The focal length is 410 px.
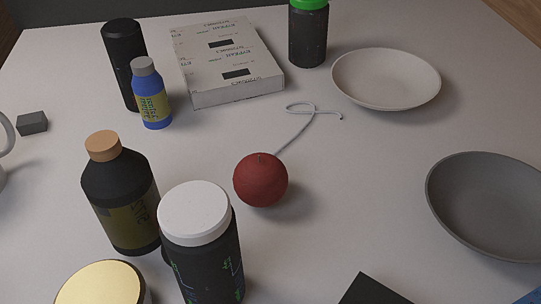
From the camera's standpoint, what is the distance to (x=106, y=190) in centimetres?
38.2

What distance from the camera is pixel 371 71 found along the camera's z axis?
0.688m

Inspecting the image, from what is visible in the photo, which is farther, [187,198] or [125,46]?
[125,46]

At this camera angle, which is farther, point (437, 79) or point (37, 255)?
point (437, 79)

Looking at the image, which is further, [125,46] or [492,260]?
[125,46]

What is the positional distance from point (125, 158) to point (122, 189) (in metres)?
0.028

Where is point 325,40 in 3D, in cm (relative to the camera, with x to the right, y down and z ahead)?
(9.1, -18.5, 68.4)

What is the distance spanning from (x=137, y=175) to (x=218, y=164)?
0.544 feet

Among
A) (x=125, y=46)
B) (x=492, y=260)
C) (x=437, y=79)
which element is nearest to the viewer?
(x=492, y=260)

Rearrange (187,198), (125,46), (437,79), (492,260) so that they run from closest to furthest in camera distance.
(187,198) < (492,260) < (125,46) < (437,79)

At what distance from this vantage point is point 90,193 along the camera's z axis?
386mm

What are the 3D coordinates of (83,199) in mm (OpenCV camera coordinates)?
(-233, 59, 514)

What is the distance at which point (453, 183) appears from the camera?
0.500m

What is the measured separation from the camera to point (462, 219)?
47.1cm

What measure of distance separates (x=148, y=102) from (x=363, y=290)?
1.228 ft

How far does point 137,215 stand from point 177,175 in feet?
0.433

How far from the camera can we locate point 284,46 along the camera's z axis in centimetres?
76.7

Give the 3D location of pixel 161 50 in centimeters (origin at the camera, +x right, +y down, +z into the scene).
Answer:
(-20.3, -18.8, 76.8)

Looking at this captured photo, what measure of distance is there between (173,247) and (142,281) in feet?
0.344

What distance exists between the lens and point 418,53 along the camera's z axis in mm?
735

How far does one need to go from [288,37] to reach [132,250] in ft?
1.398

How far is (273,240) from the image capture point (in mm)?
462

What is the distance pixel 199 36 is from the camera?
73.6 cm
